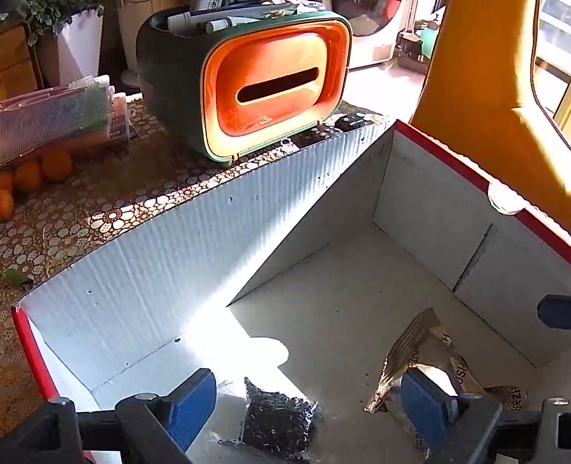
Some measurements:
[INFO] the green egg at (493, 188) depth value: no green egg in view
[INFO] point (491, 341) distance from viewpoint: 27 centimetres
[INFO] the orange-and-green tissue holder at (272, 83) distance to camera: 37 centimetres
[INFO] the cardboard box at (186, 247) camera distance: 22 centimetres
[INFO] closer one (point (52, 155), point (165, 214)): point (165, 214)
